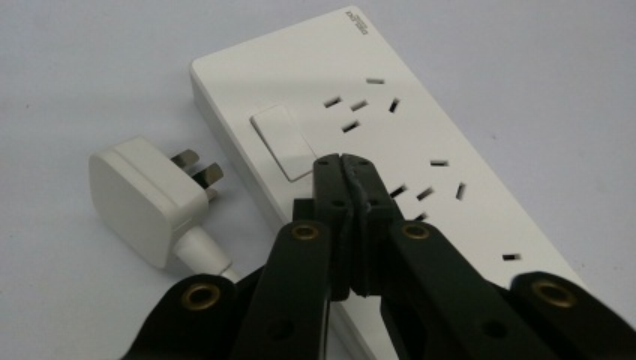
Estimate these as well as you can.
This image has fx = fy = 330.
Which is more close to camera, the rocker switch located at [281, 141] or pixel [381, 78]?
the rocker switch located at [281, 141]
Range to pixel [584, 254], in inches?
6.1 in
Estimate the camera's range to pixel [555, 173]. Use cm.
17.1 cm
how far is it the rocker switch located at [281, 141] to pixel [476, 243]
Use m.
0.082 m
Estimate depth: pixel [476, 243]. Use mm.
121 mm
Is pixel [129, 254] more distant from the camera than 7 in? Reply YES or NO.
NO
